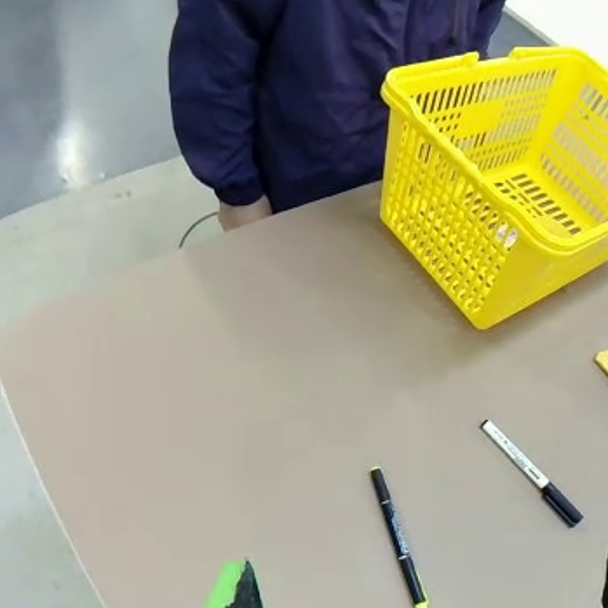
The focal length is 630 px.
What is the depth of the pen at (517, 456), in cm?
62.5
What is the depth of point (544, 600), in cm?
54.6
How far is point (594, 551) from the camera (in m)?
0.58
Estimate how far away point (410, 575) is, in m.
0.52
